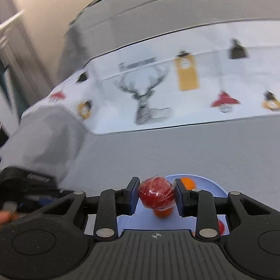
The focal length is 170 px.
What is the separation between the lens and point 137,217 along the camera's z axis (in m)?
0.301

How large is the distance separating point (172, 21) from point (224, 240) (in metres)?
0.574

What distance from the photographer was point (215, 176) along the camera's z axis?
0.307 meters

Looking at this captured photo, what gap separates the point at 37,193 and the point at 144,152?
27.4cm

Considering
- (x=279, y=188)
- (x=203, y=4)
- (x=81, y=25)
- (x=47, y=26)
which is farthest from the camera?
(x=47, y=26)

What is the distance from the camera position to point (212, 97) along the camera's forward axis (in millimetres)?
457

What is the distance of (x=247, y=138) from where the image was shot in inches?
13.13

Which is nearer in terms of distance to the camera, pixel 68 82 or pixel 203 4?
pixel 203 4

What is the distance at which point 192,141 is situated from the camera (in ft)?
1.309

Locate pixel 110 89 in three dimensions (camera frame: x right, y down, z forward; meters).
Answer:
(-0.112, -0.185, 0.621)

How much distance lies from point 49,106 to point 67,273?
0.562m

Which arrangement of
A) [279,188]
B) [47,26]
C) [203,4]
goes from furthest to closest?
[47,26], [203,4], [279,188]

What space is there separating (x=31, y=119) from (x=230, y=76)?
2.009ft

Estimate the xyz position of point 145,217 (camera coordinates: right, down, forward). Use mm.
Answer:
(8, 141, 296)

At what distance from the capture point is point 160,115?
518 millimetres

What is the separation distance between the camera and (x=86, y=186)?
1.373 feet

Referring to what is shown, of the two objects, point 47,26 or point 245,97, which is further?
point 47,26

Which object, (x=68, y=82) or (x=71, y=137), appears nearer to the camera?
(x=71, y=137)

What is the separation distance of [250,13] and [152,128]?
0.474 meters

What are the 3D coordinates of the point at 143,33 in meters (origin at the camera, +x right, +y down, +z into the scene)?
(0.003, -0.351, 0.499)

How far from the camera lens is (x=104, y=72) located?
1.971 feet

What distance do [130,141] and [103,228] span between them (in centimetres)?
43.1

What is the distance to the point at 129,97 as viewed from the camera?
0.598 meters
